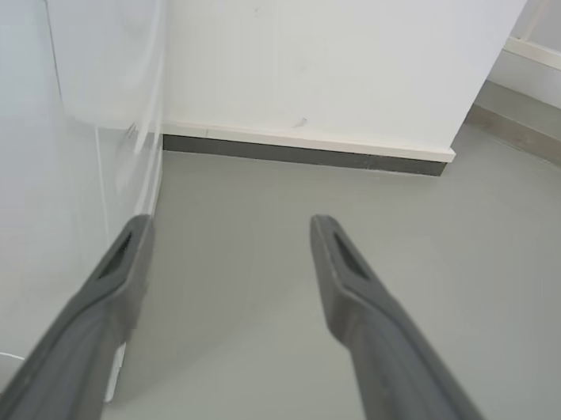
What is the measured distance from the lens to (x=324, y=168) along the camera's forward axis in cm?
96.8

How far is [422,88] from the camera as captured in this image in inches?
34.64

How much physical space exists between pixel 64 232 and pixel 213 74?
637 millimetres

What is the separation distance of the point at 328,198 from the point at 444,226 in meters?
0.247

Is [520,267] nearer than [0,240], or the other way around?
[0,240]

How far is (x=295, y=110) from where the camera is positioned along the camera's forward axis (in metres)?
0.884

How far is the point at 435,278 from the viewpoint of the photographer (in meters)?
0.750

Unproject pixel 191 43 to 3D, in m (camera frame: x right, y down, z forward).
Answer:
(-0.179, -0.338, 0.770)

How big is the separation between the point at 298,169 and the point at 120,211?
23.84 inches

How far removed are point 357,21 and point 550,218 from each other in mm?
636

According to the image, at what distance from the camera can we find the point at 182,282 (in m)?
0.634

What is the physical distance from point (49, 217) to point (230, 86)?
652 millimetres

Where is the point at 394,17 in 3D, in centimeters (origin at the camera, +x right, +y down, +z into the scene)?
(21.7, -37.2, 78.1)

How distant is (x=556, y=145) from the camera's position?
1194 millimetres

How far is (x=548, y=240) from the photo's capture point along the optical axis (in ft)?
2.969

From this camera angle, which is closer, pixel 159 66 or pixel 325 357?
pixel 325 357

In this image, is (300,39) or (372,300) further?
(300,39)

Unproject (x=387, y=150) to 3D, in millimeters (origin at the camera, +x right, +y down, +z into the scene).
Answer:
(245, -140, 952)

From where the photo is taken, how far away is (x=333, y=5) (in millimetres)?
756

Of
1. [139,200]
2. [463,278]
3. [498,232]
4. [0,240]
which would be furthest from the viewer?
[498,232]

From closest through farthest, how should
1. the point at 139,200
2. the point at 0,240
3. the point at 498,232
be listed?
the point at 0,240, the point at 139,200, the point at 498,232

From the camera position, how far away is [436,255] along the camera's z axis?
803mm

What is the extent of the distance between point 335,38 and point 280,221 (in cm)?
38.0
